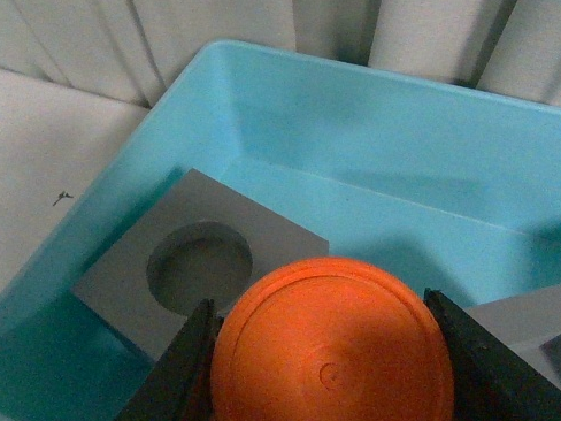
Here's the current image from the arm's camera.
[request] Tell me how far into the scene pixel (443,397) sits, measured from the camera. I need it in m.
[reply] Somewhere near 0.082m.
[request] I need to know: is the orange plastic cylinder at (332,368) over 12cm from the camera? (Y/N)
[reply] N.
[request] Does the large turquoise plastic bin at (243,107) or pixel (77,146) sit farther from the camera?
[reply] Pixel (77,146), it's more distant.
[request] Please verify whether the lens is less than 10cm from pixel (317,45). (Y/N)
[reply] N.
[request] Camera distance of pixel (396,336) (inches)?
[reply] Roughly 3.4in from the viewpoint.
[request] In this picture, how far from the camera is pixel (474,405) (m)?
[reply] 0.078m, roughly.
